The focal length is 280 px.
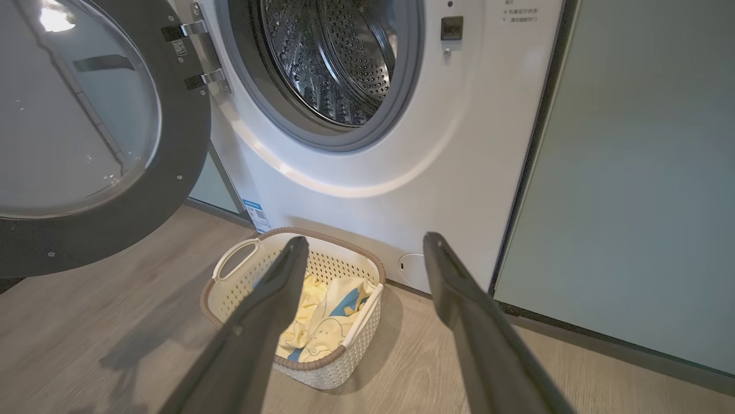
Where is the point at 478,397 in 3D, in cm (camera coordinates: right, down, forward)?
(2.5, 4.4, 6.3)

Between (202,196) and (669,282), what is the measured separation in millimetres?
990

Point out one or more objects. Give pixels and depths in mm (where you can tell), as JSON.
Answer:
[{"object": "steel drum", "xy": [333, 57]}, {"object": "washing machine", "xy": [402, 173], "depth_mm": 424}]

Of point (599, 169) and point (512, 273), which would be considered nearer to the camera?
point (599, 169)

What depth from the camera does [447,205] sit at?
40.3cm

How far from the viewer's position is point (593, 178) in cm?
29.1

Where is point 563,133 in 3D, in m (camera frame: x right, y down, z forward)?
(0.197, -0.073, 0.279)

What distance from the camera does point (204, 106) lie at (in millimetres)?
476

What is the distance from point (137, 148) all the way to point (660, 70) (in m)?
0.641

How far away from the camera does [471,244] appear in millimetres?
427

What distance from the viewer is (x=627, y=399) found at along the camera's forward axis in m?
0.414

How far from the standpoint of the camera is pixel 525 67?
10.23 inches

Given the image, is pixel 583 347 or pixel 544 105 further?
pixel 583 347

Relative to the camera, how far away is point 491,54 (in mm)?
266

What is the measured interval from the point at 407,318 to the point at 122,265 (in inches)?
32.30

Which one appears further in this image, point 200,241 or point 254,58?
point 200,241

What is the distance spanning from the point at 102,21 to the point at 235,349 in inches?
19.41

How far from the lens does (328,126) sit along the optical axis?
0.481m
